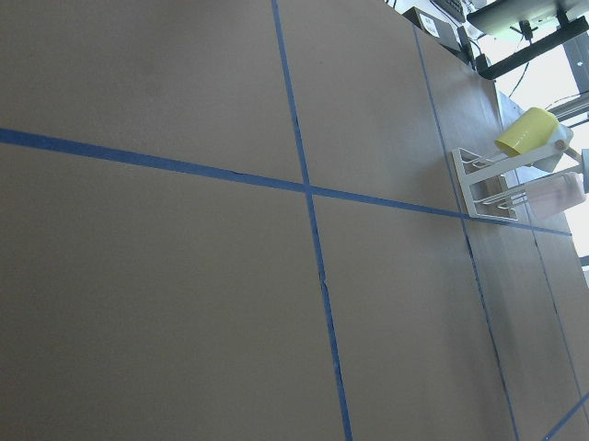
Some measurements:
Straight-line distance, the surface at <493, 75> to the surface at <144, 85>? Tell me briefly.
Roughly 1.178 meters in a straight line.

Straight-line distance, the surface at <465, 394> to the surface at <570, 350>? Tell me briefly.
Roughly 0.558 meters in a straight line.

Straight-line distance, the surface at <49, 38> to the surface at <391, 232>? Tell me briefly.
Roughly 0.425 meters in a straight line.

